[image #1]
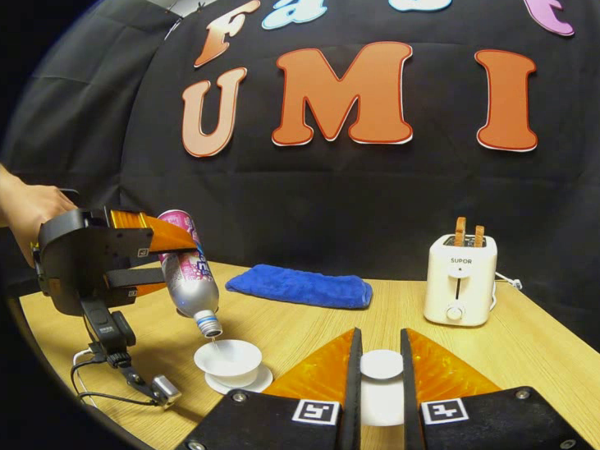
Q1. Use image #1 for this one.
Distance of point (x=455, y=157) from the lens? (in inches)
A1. 17.2

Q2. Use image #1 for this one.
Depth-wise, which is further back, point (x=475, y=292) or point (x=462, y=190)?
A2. point (x=462, y=190)

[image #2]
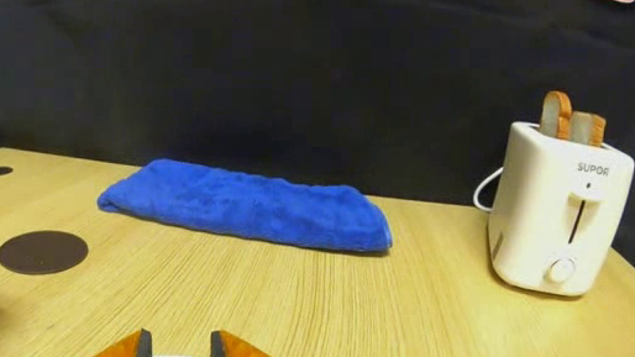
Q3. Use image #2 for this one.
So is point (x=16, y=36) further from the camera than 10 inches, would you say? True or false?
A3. True

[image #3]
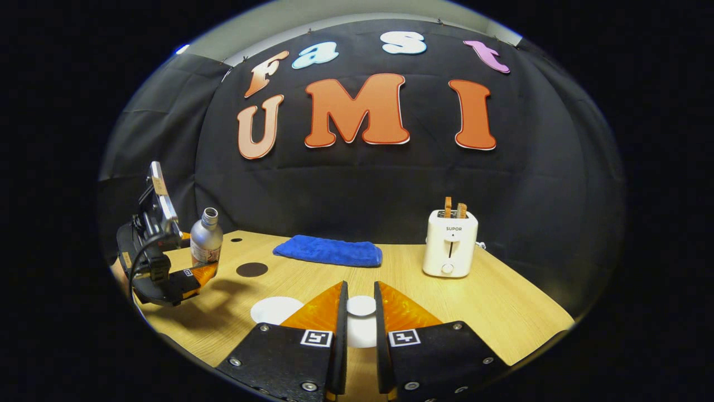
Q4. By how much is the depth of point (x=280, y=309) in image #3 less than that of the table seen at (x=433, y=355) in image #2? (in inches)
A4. 2.4

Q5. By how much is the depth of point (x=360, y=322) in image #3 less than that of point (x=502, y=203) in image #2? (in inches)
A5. 12.2

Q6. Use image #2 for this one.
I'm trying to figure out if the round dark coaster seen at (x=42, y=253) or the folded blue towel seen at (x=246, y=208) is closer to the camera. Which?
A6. round dark coaster

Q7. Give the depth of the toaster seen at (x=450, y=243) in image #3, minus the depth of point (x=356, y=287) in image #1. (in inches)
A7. -8.5

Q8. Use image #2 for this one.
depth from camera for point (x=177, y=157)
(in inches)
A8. 20.7

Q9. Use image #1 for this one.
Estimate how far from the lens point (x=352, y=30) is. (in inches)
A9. 18.3

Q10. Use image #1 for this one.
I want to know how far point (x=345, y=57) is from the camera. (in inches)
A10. 19.2

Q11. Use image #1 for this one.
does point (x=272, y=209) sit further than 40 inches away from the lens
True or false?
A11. False

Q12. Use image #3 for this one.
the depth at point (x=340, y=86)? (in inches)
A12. 18.1

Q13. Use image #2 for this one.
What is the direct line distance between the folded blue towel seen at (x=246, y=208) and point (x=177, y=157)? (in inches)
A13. 7.1

